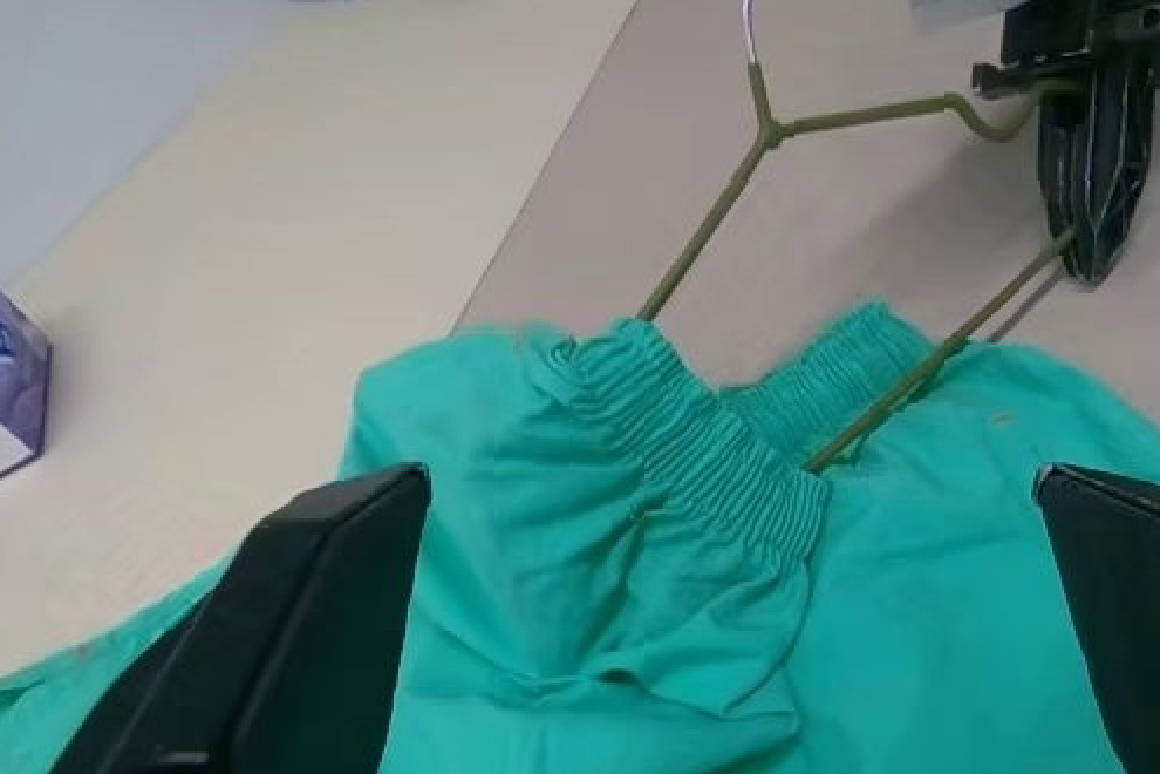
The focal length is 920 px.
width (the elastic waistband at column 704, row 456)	3.1 centimeters
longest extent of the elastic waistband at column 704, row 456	8.8 centimeters
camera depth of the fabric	23.6 centimeters
